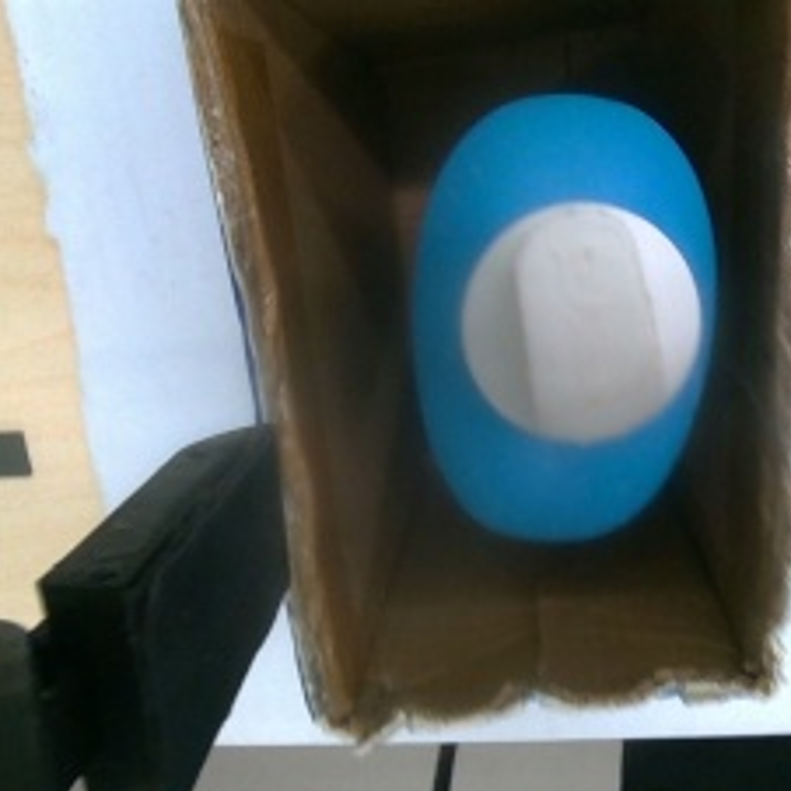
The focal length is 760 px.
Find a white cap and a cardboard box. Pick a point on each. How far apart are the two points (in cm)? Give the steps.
White cap: at (582, 323), depth ~ 9.4 cm
Cardboard box: at (453, 621), depth ~ 18.2 cm
Difference across the image ~ 6.3 cm
Depth difference = 18.2 - 9.4 = 8.8 cm
Straight-line distance = sqrt(difference across the image**2 + depth difference**2) = sqrt(6.3**2 + 8.8**2) = 10.8 cm
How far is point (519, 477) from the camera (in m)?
0.132
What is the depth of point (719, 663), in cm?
15.3
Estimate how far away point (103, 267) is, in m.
0.289
